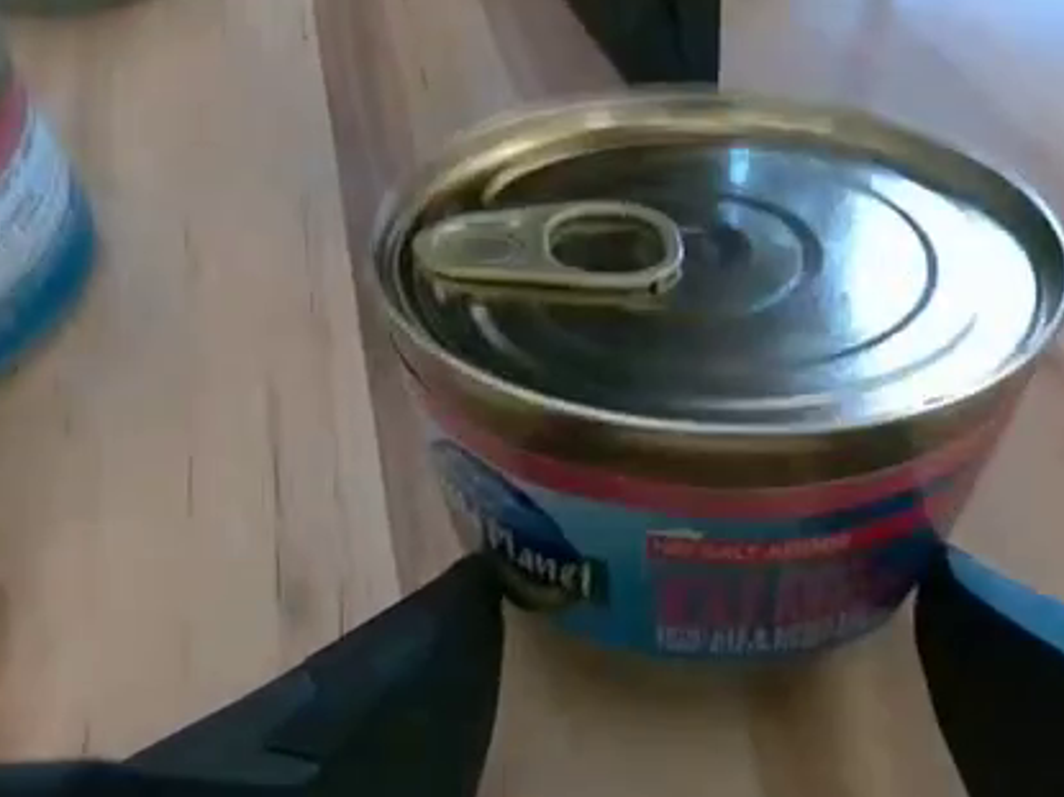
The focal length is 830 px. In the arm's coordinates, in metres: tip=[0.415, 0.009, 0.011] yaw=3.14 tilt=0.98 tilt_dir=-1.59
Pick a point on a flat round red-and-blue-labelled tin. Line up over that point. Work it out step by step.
Flat round red-and-blue-labelled tin: pixel (721, 370)
Spot straight below the gripper: (722, 589)
Offset right in the picture: about -0.002 m
Offset up in the picture: about 0.012 m
Picture right, in the arm's axes = (cos(yaw), sin(yaw)) = (cos(3.14), sin(3.14)) = (-1.000, 0.002)
Picture up, in the arm's axes = (-sin(yaw), cos(yaw)) = (-0.002, -1.000)
Move = offset right * picture right + offset up * picture up = -0.002 * (-1.000, 0.002) + 0.012 * (-0.002, -1.000) = (0.002, -0.012) m
Goal = tip + move = (0.415, 0.009) + (0.002, -0.012) = (0.417, -0.003) m
Length of the move = sqrt(0.002^2 + (-0.012)^2) = 0.012 m
Lined up to begin with (within 0.02 m)? 0.012 < 0.02, so yes
